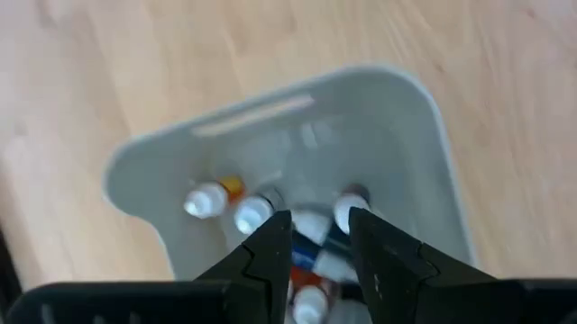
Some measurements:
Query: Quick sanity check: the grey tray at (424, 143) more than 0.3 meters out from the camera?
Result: No.
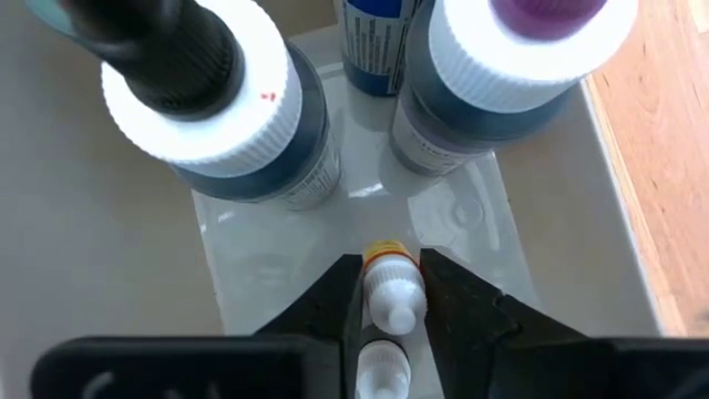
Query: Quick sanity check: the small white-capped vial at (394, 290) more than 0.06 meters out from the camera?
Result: Yes.
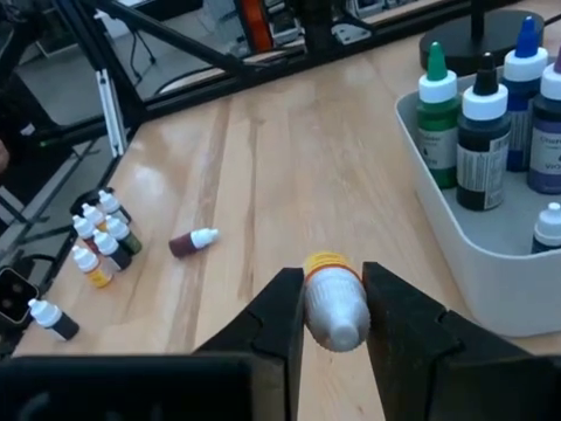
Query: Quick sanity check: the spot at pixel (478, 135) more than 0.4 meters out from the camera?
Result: No.
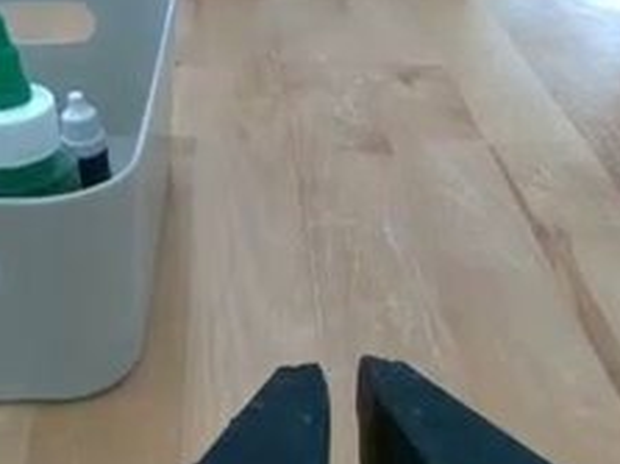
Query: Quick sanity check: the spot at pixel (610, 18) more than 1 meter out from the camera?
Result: No.
